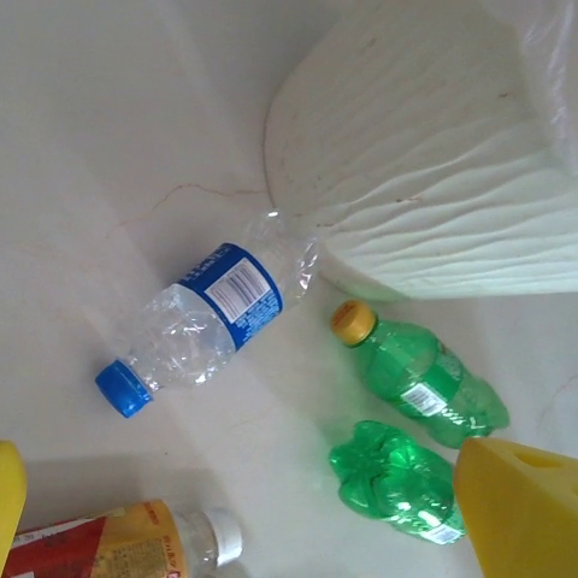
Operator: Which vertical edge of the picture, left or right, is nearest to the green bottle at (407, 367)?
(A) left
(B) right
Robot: (B)
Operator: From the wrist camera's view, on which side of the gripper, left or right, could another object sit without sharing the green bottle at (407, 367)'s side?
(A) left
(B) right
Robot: (A)
